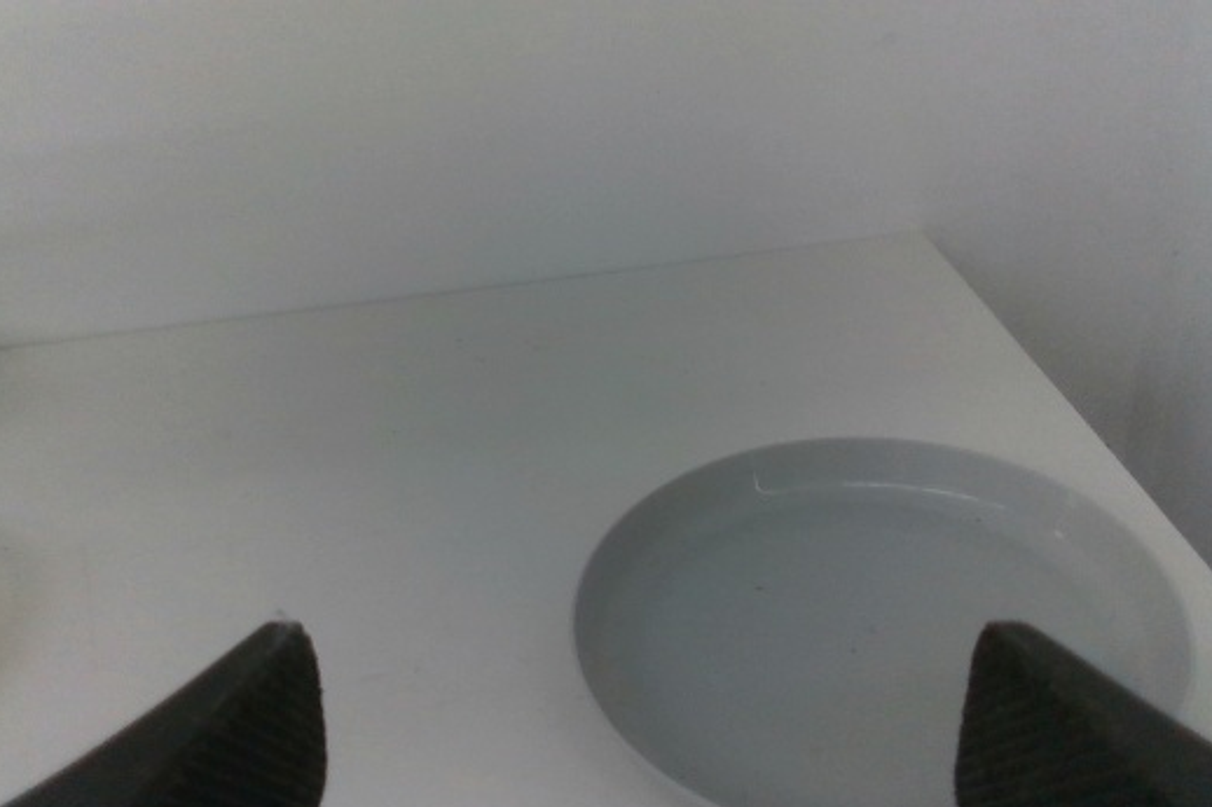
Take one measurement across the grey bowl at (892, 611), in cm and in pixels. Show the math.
Real span ≈ 18.9 cm
Opposite edges: (574, 639), (1189, 639)
Span in the image = 1189 − 574 = 615 px
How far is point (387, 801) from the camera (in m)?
0.315
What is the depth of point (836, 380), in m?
0.500
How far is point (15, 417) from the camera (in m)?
0.561
